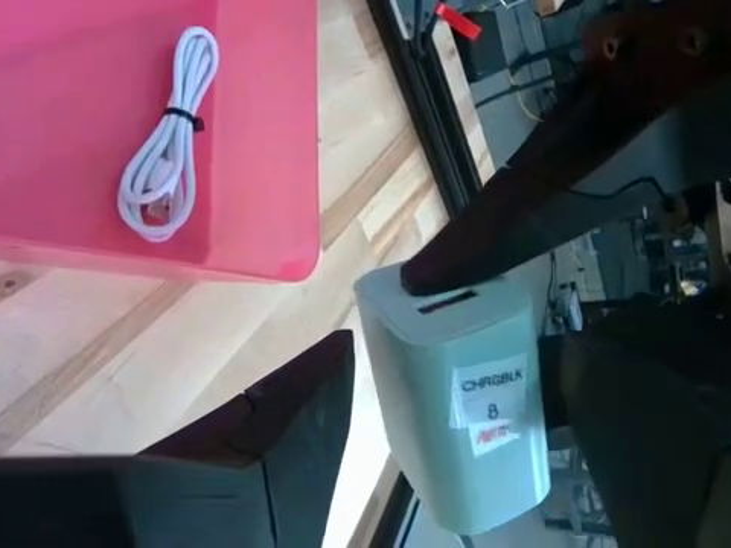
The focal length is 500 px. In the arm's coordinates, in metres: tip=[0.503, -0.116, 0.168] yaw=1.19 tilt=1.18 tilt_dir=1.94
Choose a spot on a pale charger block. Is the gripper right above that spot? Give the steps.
Pale charger block: pixel (472, 399)
Spot straight below the gripper: (50, 390)
Error right in the image ≈ -0.017 m (measured in the arm's xy plane; from this camera angle, the point appears right of the landing spot)
Error up in the image ≈ -0.010 m
Image right, in the arm's axes = (cos(yaw), sin(yaw)) = (cos(1.19), sin(1.19)) = (0.372, 0.928)
Image up, in the arm's axes = (-sin(yaw), cos(yaw)) = (-0.928, 0.372)
Move = error right × image right + error up × image up = -0.017 × (0.372, 0.928) + (-0.010) × (-0.928, 0.372) = (0.003, -0.019) m
New position = tip + move = (0.503, -0.116) + (0.003, -0.019) = (0.506, -0.135) m
Length of the move = √(0.003² + (-0.019)²) = 0.019 m
Lined up (within 0.02 m)? 0.019 < 0.02, so yes
